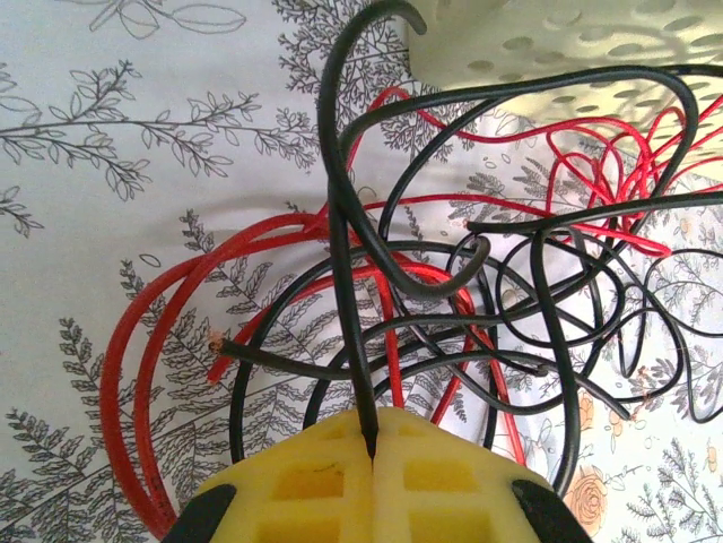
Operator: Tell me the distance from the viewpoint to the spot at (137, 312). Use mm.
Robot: Depth: 100 millimeters.
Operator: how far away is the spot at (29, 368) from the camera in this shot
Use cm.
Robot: Approximately 9.5 centimeters.
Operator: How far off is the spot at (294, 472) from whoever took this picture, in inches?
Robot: Close to 2.8 inches.
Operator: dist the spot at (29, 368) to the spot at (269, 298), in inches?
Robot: About 2.2 inches, straight-line.
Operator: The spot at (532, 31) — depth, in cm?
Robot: 12.4 centimeters, roughly.
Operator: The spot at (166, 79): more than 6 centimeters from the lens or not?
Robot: yes
